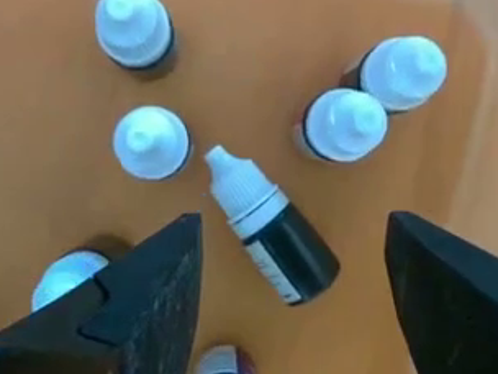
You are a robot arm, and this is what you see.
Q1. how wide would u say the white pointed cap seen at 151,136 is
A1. Roughly 0.017 m.

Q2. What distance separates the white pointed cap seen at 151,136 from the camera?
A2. The depth is 0.118 m.

